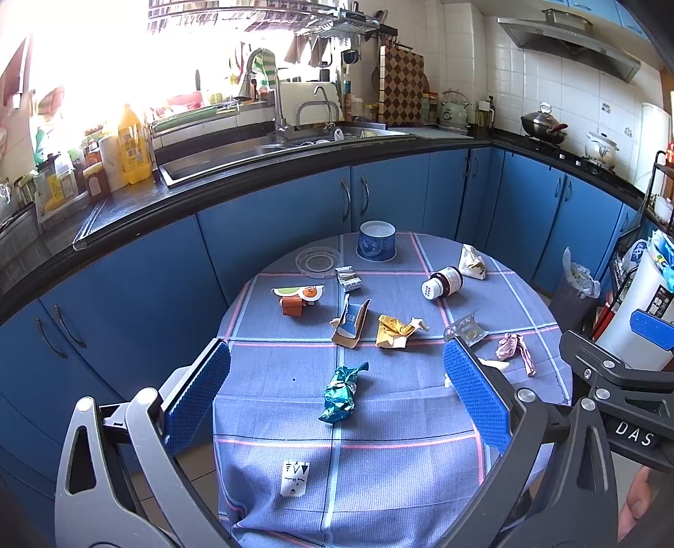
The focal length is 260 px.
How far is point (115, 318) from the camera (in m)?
0.361
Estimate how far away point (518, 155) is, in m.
1.032
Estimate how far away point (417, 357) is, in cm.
32.9
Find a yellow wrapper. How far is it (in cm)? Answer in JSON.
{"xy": [395, 331], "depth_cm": 35.6}
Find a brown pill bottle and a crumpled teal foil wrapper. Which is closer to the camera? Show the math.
Brown pill bottle: at (441, 283), depth: about 39.6 cm
Crumpled teal foil wrapper: at (340, 393), depth: about 26.6 cm
Depths: 26.6 < 39.6
Closer: crumpled teal foil wrapper
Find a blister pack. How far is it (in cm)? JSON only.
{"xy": [466, 329], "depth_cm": 35.6}
